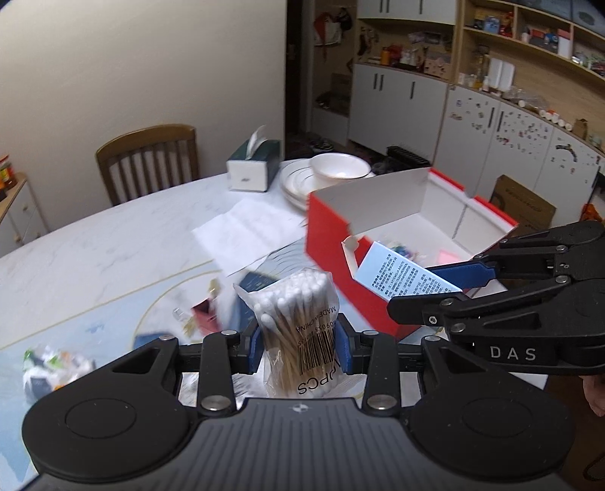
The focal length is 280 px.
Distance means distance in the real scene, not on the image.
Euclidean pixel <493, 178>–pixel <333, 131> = 1.78m
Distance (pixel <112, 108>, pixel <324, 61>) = 2.45m
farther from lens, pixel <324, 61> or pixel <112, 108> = pixel <324, 61>
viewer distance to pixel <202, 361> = 0.08m
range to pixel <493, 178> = 1.55m
